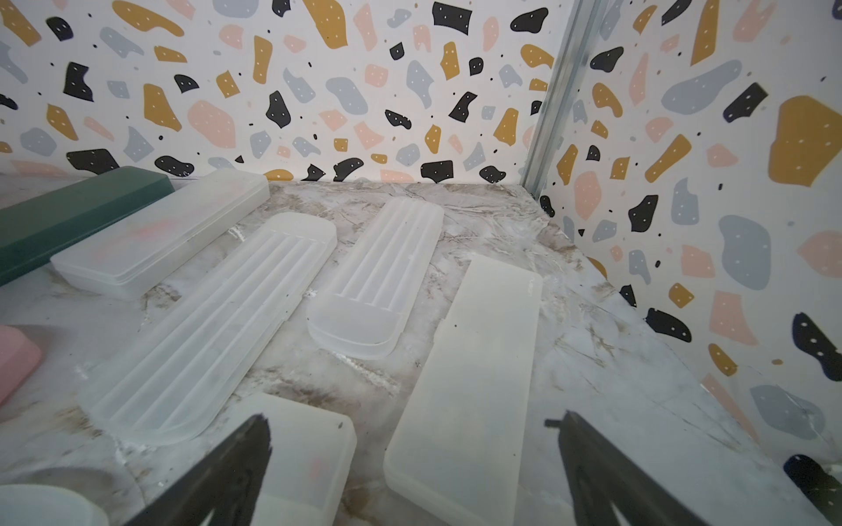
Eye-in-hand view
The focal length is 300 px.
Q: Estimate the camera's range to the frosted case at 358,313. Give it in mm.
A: 238
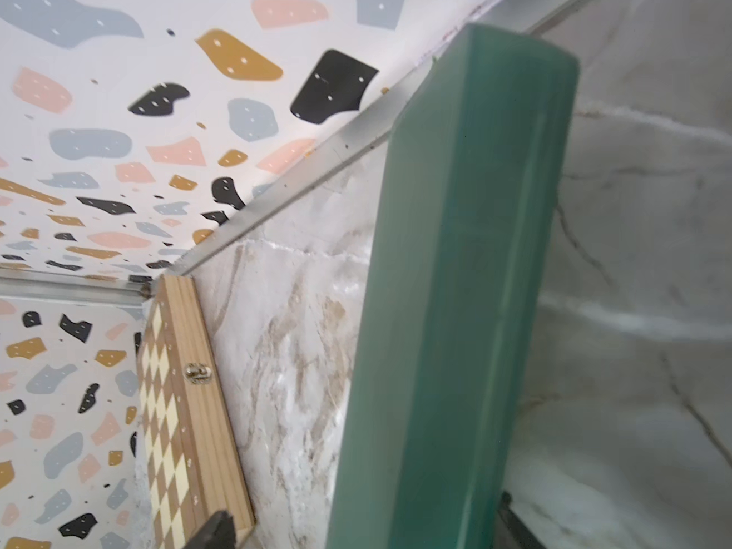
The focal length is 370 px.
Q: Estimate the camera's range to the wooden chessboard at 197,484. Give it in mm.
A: 243
